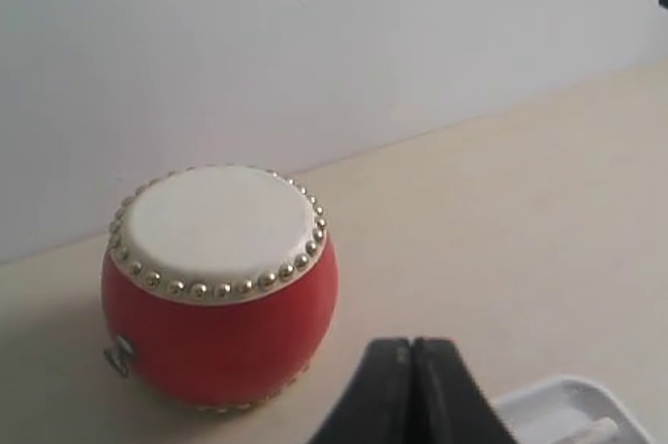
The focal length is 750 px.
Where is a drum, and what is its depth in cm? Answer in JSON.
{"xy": [218, 284], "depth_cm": 40.5}
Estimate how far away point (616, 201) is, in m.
0.692
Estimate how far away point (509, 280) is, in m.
0.587
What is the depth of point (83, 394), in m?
0.463
